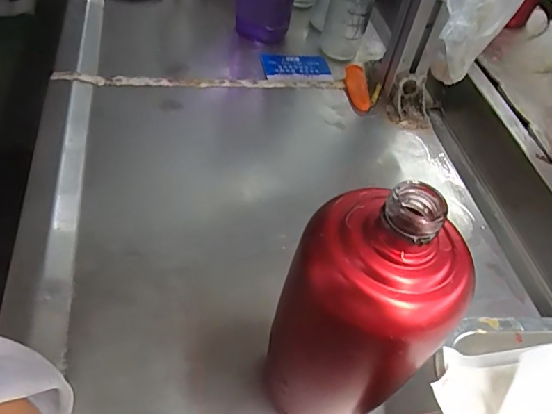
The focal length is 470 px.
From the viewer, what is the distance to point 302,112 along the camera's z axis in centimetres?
54.6

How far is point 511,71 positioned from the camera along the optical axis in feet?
2.005

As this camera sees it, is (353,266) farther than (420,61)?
No

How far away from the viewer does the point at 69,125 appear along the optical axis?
1.530ft

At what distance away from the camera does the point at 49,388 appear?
252mm

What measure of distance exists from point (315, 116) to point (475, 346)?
320 millimetres

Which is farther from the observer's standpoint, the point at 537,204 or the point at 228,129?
the point at 228,129

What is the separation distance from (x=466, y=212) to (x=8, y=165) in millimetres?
763

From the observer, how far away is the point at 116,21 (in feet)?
1.993

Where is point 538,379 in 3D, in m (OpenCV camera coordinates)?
(0.154, 0.102, 0.274)

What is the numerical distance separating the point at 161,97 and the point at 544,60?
512 mm

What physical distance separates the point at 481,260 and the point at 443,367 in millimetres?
226

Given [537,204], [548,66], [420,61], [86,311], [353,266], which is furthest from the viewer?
[548,66]

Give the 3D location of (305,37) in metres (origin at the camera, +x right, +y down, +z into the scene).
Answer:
(0.043, -0.246, 0.673)

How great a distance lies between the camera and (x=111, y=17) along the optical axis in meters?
0.611

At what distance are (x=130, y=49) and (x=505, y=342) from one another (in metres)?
0.540

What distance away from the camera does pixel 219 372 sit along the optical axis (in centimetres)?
33.0

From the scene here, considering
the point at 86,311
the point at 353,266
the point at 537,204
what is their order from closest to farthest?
the point at 353,266 < the point at 86,311 < the point at 537,204

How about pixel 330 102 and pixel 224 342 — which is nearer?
pixel 224 342

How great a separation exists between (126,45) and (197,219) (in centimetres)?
24.7

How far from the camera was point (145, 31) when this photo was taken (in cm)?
61.9

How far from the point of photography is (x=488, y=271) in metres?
0.466

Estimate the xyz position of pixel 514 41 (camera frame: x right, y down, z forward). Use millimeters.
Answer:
(346, -240, 675)
